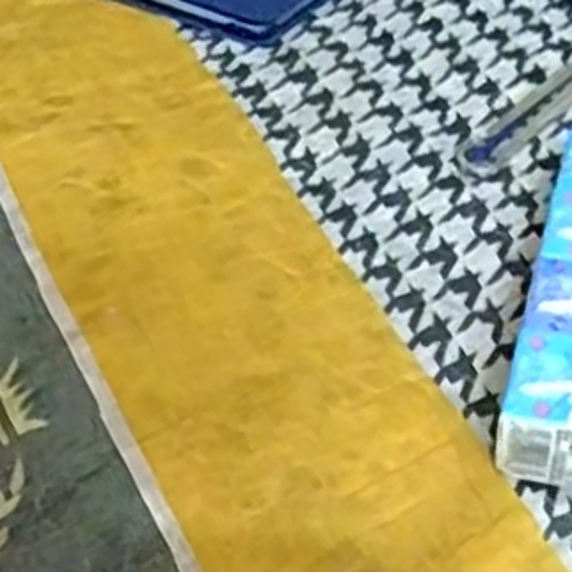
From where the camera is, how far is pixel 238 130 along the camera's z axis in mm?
602

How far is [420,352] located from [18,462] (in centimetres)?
18.9

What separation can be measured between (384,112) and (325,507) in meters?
0.272

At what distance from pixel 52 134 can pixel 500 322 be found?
0.255m

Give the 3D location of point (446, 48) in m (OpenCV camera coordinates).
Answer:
(0.098, -0.143, 0.679)

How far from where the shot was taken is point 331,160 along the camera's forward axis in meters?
0.597

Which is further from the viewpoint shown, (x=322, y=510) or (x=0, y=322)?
(x=0, y=322)

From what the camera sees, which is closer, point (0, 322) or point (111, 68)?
point (0, 322)

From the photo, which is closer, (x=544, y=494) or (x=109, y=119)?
(x=544, y=494)

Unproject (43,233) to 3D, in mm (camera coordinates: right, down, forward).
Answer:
(-119, -25, 534)

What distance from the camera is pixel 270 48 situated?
0.668 metres

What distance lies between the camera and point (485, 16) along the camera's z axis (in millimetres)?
710

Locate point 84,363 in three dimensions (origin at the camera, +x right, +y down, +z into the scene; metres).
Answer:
(-0.090, 0.034, 0.479)

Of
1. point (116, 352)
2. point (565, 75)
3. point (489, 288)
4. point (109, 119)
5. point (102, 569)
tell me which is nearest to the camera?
point (102, 569)

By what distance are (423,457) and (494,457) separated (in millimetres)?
30

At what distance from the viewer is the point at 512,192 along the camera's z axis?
1.940 ft

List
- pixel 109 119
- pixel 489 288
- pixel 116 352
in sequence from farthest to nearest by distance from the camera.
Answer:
pixel 109 119, pixel 489 288, pixel 116 352

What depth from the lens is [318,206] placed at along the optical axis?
22.39 inches

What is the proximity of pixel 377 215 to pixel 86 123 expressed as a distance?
16.5 cm

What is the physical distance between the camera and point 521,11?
718 millimetres

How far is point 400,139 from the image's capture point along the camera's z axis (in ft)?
2.012

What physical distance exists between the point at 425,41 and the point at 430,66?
0.091 feet

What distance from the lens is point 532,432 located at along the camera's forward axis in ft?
1.439
